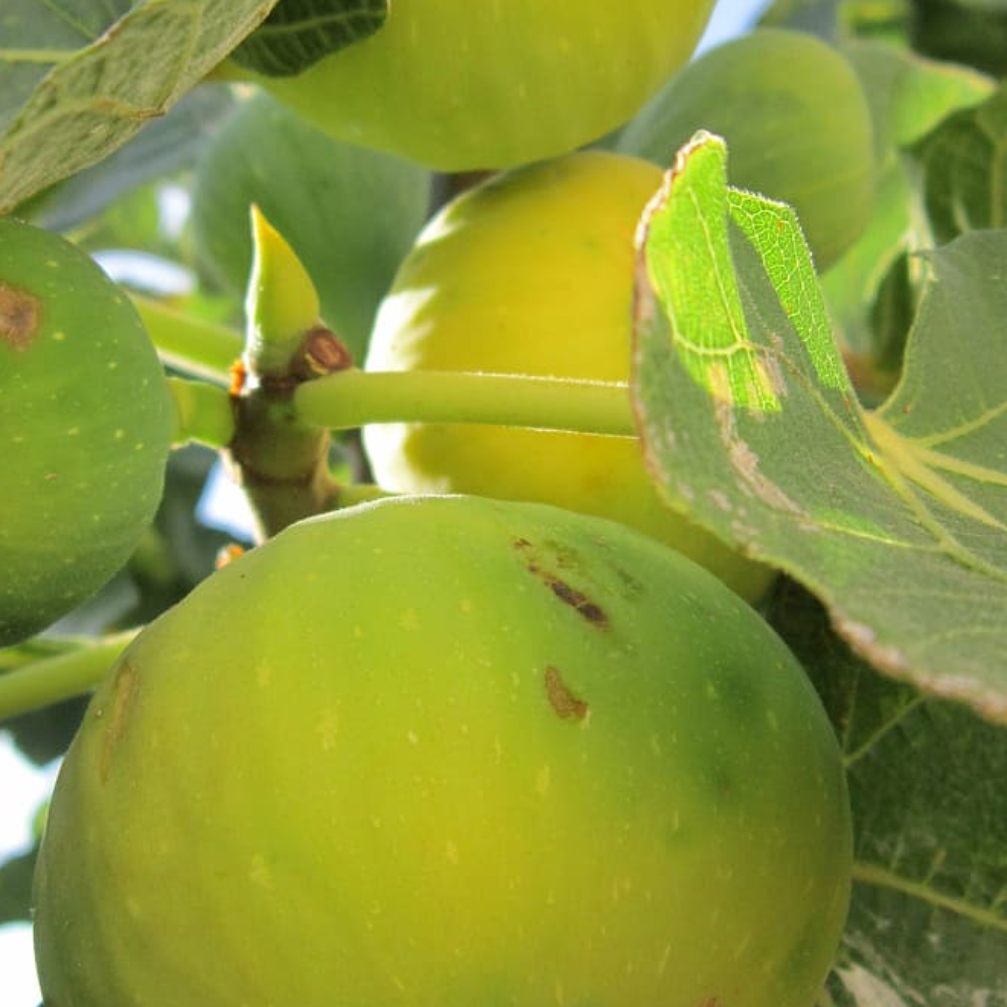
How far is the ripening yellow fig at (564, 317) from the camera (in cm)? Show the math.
Endpoints: (468, 191), (755, 603)
Real size: about 4.5 cm
Size in the image = sqrt((755 - 468)^2 + (603 - 191)^2) = 502 px
Focal length: about 1650 px
Depth = focal length * real size / size in the image = 1650 * 4.5 / 502 = 14.8 cm
